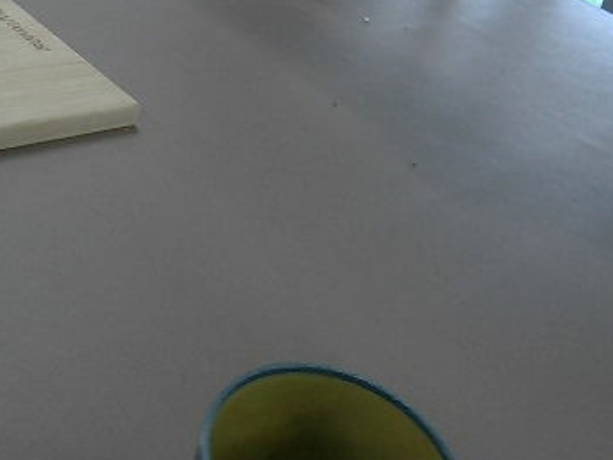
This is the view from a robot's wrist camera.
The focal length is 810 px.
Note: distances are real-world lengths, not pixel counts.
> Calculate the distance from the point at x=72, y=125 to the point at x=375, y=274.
21.6 centimetres
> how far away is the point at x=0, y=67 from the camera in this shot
54.1 centimetres
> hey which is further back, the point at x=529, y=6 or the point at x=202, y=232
the point at x=529, y=6
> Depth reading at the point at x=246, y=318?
43.5 centimetres
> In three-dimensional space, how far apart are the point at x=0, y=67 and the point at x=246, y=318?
25.7 centimetres
